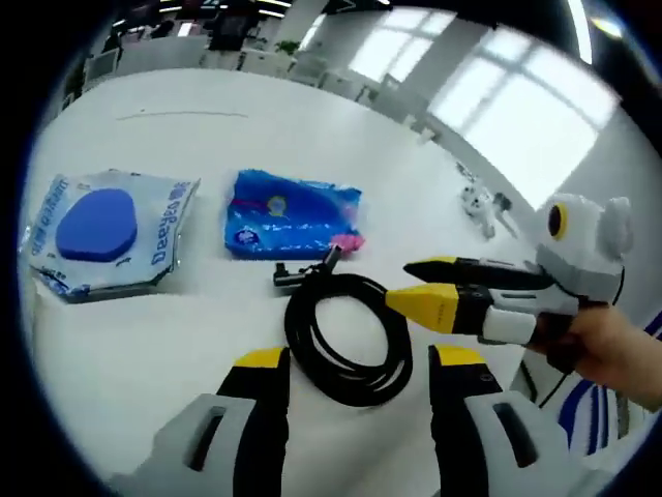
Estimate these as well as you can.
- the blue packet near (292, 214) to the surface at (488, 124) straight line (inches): 92.1
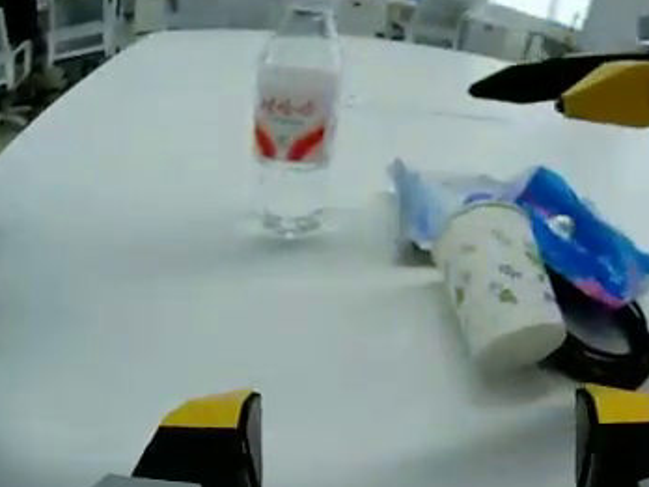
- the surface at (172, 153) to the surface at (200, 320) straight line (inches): 8.6
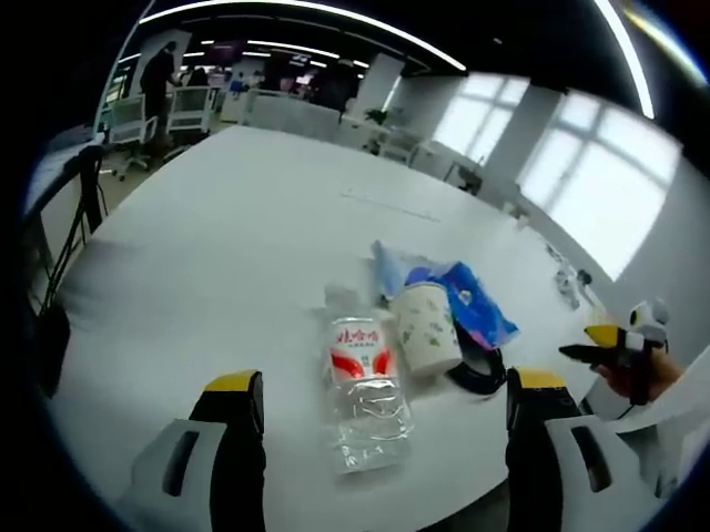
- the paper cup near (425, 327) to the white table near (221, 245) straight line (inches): 10.4
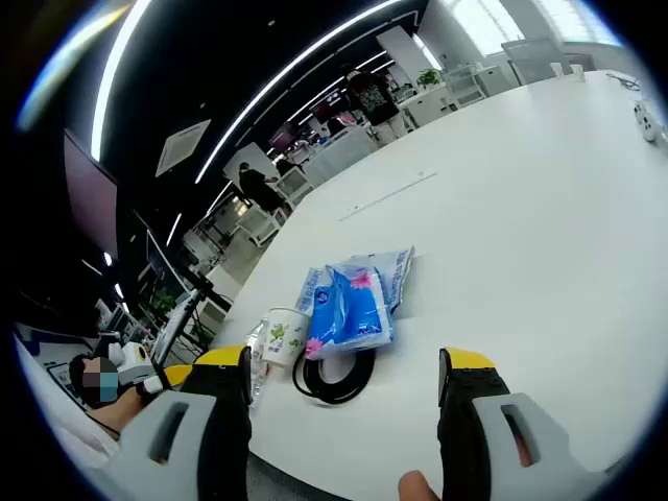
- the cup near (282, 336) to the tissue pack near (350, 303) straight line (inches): 4.2
